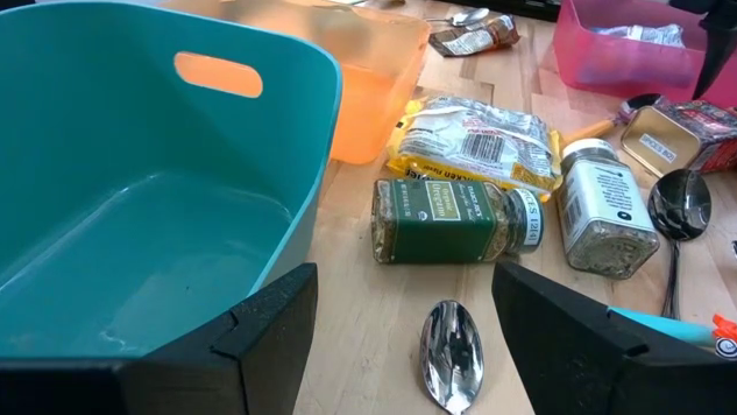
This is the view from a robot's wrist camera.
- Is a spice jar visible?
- yes
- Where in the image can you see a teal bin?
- 127,195
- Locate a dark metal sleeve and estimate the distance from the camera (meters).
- no dark metal sleeve in view
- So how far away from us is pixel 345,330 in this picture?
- 0.219 m
